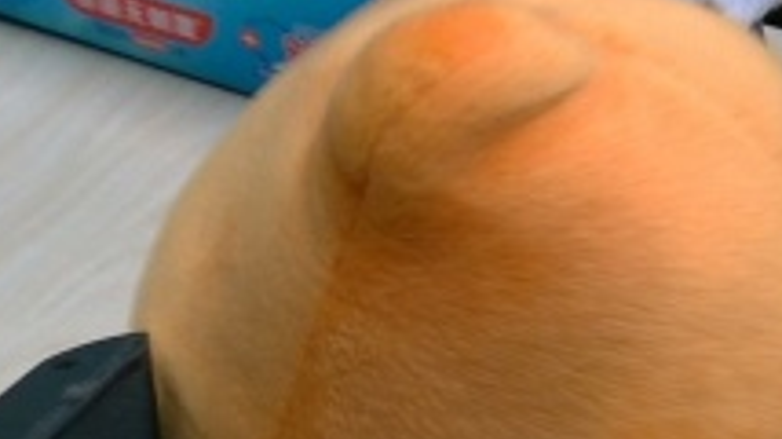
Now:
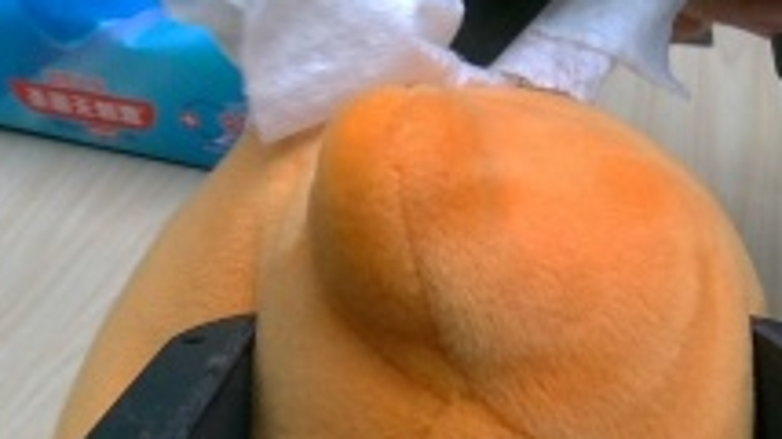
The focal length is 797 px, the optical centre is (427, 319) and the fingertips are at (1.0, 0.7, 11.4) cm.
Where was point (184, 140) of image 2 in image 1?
[239, 62]
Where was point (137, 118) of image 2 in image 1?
[192, 32]
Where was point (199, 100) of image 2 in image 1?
[264, 18]
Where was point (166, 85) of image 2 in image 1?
out of view
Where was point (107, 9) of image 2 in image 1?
out of view
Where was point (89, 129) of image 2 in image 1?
[135, 39]
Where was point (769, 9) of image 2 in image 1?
out of view
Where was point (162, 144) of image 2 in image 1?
[213, 64]
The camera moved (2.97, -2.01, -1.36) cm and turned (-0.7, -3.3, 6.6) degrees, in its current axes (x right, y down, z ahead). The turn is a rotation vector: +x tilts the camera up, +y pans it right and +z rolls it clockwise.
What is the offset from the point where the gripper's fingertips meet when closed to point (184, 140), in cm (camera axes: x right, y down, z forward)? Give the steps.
In image 1: (239, 62)
Lens distortion: small
Without the rotation = (239, 62) rotated by (0.7, 3.3, -6.6) degrees = (258, 75)
Disparity in x = 258 − 184 = 74 px
Pixels from centre = 258 − 427 = -169 px
Depth = (focal length × move right − pixels from centre × move ahead) / disparity = (797 × 2.97 − (-169) × (-1.36)) / 74 = (2367.09 − 229.84) / 74 = 2137.25 / 74 = 28.9 cm
Right of the camera = (x − centre x) × depth / focal length = (184 − 427) × 28.9 / 797 = -8.8 cm
Down from the camera = (y − centre y) × depth / focal length = (140 − 319) × 28.9 / 797 = -6.5 cm
From the fingertips = (right, down, depth) − fingertips = (-8.8, -6.5, 28.9) − (1.0, 0.7, 11.4) = (-9.8, -7.2, 17.5) cm
Between the fingers? no
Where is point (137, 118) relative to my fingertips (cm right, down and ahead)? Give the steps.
In image 1: (192, 32)
Lens distortion: small
Without the rotation = (192, 32) rotated by (0.7, 3.3, -6.6) degrees = (209, 52)
Disparity in x = 209 − 137 = 72 px
Pixels from centre = 209 − 427 = -218 px
Depth = (focal length × move right − pixels from centre × move ahead) / disparity = (797 × 2.97 − (-218) × (-1.36)) / 72 = (2367.09 − 296.48) / 72 = 2070.61 / 72 = 28.8 cm
Right of the camera = (x − centre x) × depth / focal length = (137 − 427) × 28.8 / 797 = -10.5 cm
Down from the camera = (y − centre y) × depth / focal length = (118 − 319) × 28.8 / 797 = -7.3 cm
From the fingertips = (right, down, depth) − fingertips = (-10.5, -7.3, 28.8) − (1.0, 0.7, 11.4) = (-11.5, -8.0, 17.4) cm
Between the fingers? no
